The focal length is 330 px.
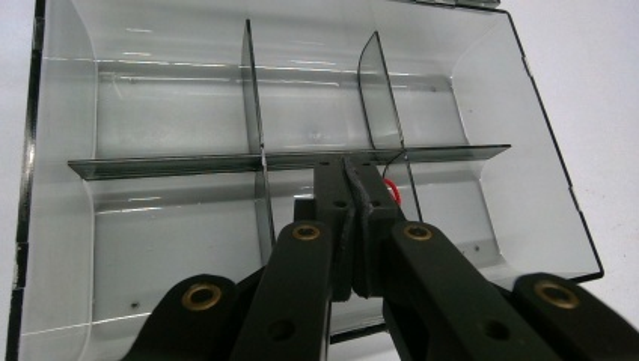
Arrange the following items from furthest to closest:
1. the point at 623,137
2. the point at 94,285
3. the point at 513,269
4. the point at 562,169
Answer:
the point at 623,137
the point at 513,269
the point at 562,169
the point at 94,285

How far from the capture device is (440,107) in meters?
0.181

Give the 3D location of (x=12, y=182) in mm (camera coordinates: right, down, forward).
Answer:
(-108, 1, 115)

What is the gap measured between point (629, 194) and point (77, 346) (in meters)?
0.294

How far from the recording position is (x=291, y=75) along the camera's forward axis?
15.7 cm

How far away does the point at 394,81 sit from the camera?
17.6 cm

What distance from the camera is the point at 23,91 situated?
0.406 ft

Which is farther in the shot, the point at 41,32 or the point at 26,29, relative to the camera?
the point at 26,29

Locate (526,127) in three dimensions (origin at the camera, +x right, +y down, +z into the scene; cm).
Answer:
(9.3, -2.4, 14.6)

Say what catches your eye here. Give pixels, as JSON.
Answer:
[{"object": "clear divided box", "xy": [91, 106]}]

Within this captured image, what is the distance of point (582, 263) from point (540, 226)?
0.069 ft

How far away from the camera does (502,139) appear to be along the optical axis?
159mm

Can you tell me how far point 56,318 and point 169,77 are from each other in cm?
9.7

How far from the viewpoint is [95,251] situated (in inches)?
4.47

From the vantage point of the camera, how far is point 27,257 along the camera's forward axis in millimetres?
73

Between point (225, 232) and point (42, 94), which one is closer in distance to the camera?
point (42, 94)

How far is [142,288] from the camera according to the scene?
11.5 cm

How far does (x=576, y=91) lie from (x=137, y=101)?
26.5 cm
